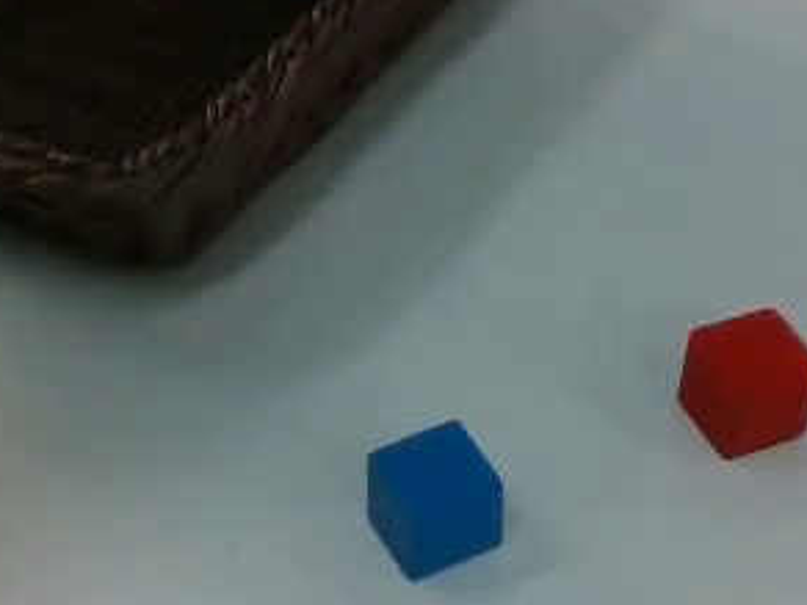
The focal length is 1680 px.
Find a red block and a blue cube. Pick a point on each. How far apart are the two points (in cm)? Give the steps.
Red block: pixel (747, 390), depth ~ 48.3 cm
Blue cube: pixel (435, 501), depth ~ 46.0 cm
Offset across the image ~ 9.6 cm
Depth offset = 48.3 - 46.0 = 2.3 cm
Total distance = sqrt(offset across the image**2 + depth offset**2) = sqrt(9.6**2 + 2.3**2) = 9.9 cm
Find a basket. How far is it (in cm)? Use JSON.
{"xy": [53, 26], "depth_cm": 64.5}
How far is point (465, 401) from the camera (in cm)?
51.9
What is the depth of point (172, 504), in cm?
49.5
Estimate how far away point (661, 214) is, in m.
0.575
